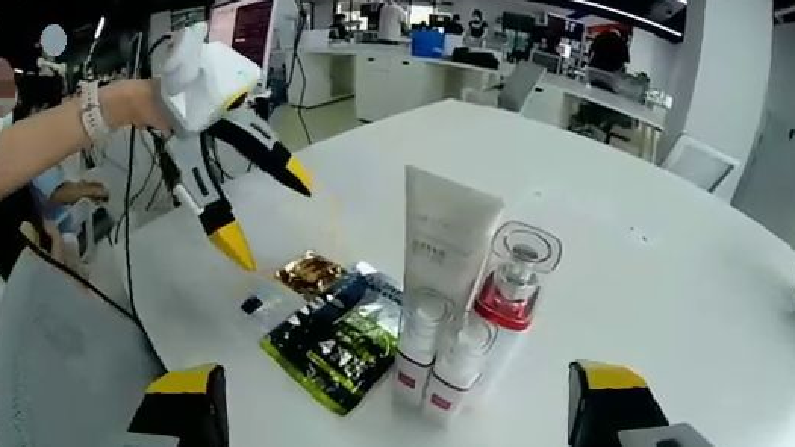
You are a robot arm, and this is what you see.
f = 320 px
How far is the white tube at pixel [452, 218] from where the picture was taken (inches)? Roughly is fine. 7 in
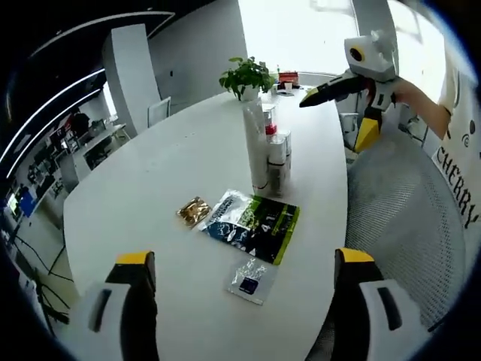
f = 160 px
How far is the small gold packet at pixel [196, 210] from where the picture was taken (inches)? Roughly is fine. 12 in
